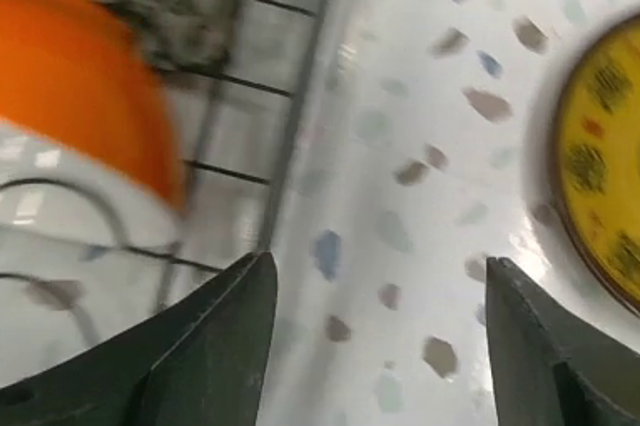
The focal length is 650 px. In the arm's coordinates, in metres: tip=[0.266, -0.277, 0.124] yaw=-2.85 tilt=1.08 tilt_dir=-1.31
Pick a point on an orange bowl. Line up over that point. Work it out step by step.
Orange bowl: pixel (9, 81)
Spot straight below the gripper: (369, 292)
Error right in the picture ≈ -0.087 m
Error up in the picture ≈ 0.043 m
Picture right, in the arm's axes = (cos(yaw), sin(yaw)) = (cos(-2.85), sin(-2.85)) = (-0.958, -0.287)
Picture up, in the arm's axes = (-sin(yaw), cos(yaw)) = (0.287, -0.958)
Move = error right * picture right + error up * picture up = -0.087 * (-0.958, -0.287) + 0.043 * (0.287, -0.958) = (0.096, -0.016) m
Goal = tip + move = (0.266, -0.277) + (0.096, -0.016) = (0.362, -0.293) m
Distance to move = sqrt(0.096^2 + (-0.016)^2) = 0.097 m
Lined up to begin with (within 0.02 m)? 0.097 >= 0.02, so no
